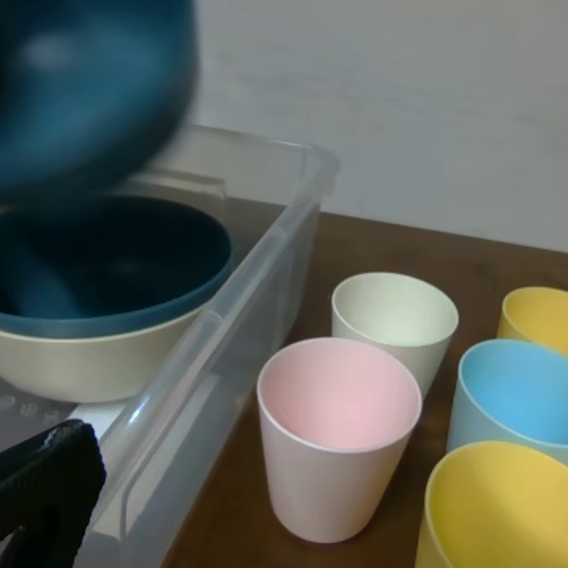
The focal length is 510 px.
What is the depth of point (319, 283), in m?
0.49
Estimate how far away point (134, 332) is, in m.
0.27
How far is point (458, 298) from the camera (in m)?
0.49
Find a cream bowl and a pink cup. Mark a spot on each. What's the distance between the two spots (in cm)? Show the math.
Cream bowl: pixel (74, 371), depth ≈ 27.3 cm
Pink cup: pixel (341, 414), depth ≈ 28.6 cm
Offset across the image ≈ 14.5 cm
Depth offset = 28.6 − 27.3 = 1.3 cm
Distance = √(offset across the image² + depth offset²) = √(14.5² + 1.3²) = 14.6 cm
